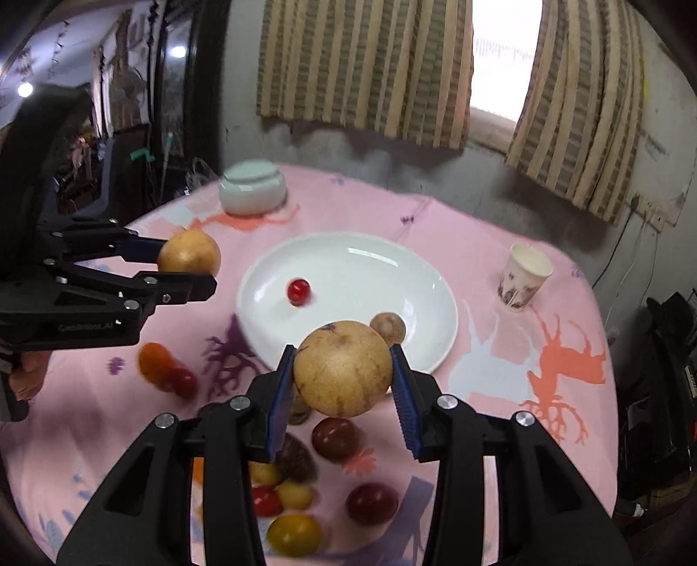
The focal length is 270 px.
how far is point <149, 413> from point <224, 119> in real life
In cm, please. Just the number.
156.6
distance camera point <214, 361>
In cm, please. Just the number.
25.2
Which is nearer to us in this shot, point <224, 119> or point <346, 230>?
point <346, 230>
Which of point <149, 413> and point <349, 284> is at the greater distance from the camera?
point <349, 284>
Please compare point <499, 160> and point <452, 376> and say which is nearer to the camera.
point <452, 376>
